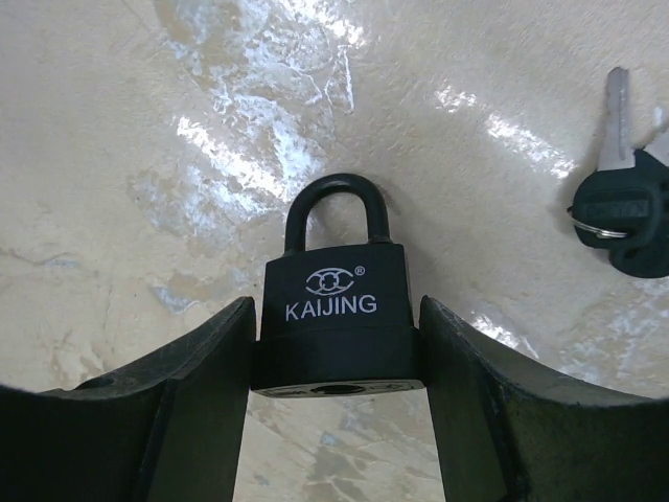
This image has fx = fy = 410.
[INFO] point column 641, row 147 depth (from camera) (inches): 5.8
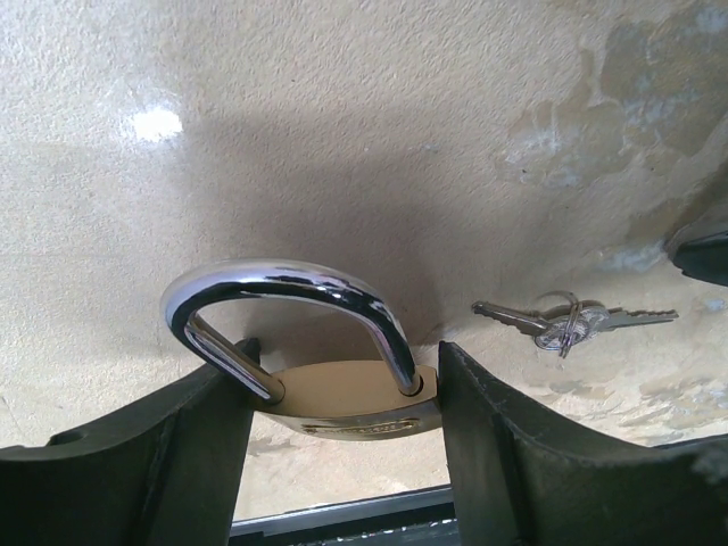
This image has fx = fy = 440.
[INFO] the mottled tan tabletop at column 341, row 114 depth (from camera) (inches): 4.0
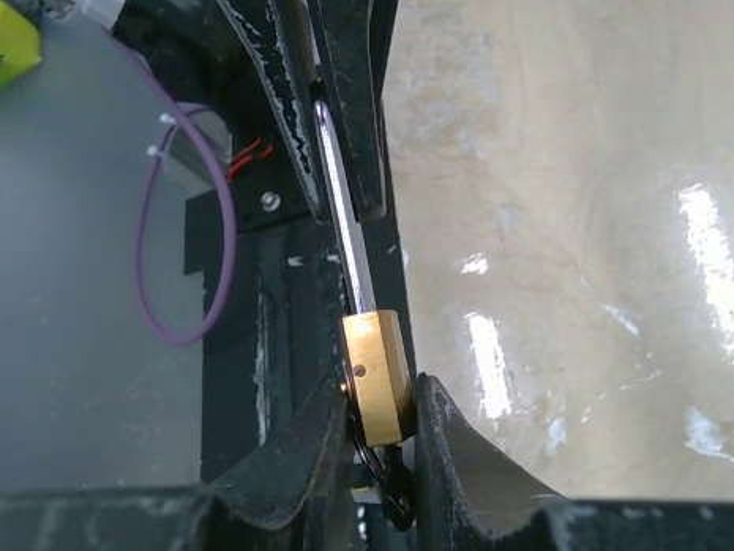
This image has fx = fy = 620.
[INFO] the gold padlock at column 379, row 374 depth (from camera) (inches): 4.8
